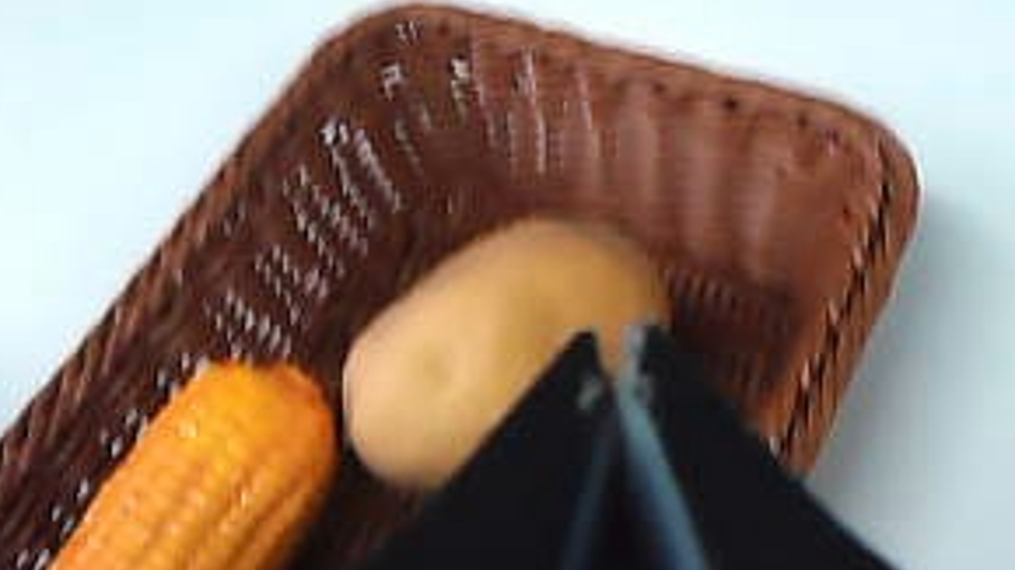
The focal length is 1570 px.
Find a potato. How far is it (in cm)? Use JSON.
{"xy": [456, 351], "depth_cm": 39.8}
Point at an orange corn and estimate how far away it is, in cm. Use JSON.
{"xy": [197, 519], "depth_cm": 39.2}
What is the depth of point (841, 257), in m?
0.429
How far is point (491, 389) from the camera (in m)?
0.393
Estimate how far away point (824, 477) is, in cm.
44.8
